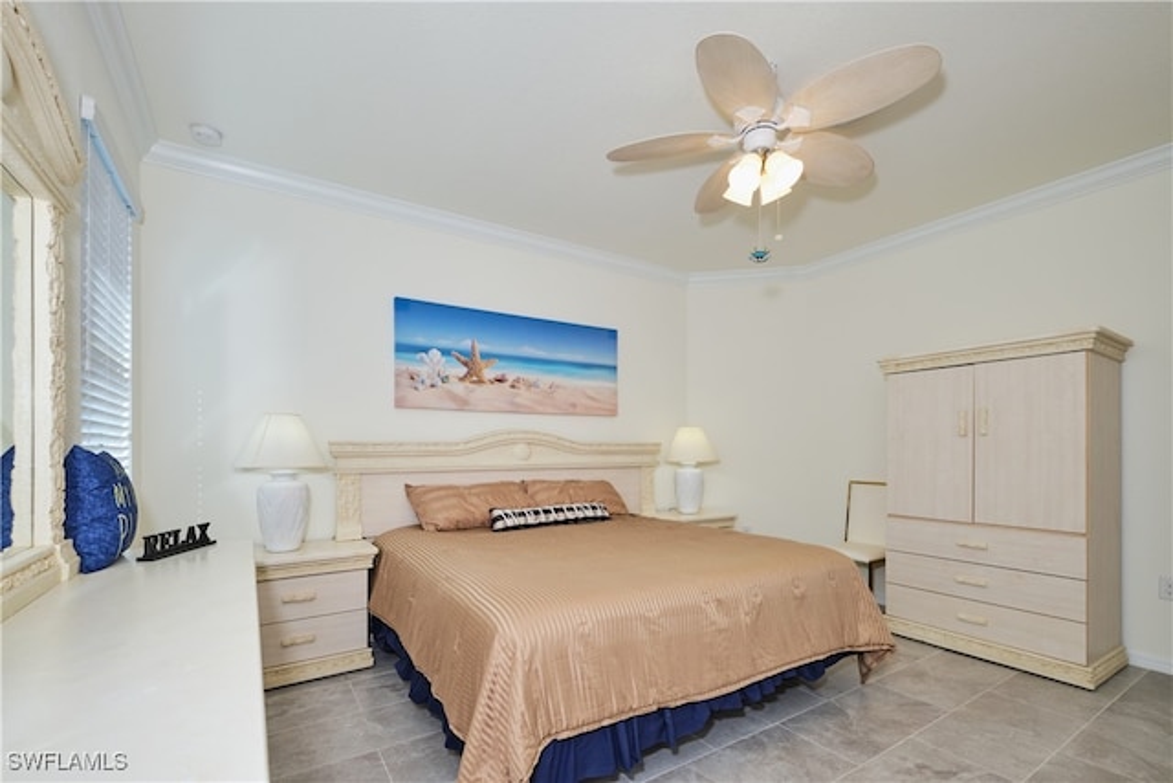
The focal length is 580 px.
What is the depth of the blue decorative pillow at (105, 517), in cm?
163.3
